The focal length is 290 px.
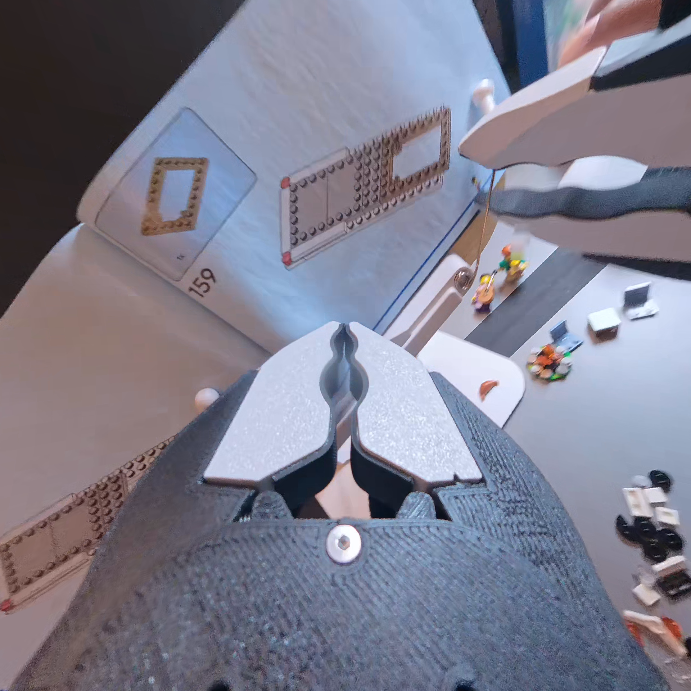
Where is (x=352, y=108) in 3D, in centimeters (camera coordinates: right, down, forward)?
(0.3, -9.1, 11.2)

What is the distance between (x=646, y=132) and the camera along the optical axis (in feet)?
0.275

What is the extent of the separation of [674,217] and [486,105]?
0.291ft

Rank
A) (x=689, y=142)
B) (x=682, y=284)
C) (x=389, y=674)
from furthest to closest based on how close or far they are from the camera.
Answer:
(x=682, y=284)
(x=689, y=142)
(x=389, y=674)

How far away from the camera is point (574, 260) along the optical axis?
28.3 cm

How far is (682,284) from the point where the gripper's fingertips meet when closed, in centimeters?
28.0

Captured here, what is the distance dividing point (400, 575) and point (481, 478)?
0.029 meters

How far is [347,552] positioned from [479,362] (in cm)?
26.8

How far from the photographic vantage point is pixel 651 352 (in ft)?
0.719

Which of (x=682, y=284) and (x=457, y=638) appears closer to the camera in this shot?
(x=457, y=638)

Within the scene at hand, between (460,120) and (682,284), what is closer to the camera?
(460,120)

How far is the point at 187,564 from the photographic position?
0.155 feet

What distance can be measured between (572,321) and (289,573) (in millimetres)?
306

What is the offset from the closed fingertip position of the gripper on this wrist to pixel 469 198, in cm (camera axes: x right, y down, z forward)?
(6.3, -6.5, 0.2)

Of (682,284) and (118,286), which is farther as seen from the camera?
(682,284)

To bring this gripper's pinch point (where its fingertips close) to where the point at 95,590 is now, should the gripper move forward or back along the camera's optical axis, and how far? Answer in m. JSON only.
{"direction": "back", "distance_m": 0.097}

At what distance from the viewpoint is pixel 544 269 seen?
296mm

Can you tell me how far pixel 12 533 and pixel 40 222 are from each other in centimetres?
12.6

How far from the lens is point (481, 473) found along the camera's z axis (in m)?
0.066

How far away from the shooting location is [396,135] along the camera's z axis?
122 millimetres

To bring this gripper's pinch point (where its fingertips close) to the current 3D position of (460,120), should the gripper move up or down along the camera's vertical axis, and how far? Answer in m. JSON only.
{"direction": "up", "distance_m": 0.094}

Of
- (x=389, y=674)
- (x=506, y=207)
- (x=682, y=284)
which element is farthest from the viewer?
(x=682, y=284)

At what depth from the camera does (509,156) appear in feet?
0.368

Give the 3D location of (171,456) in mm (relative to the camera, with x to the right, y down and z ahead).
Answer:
(-41, 26, 68)

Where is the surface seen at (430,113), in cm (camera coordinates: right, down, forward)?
(3.7, -10.0, 12.5)

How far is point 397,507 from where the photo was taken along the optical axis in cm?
7.2
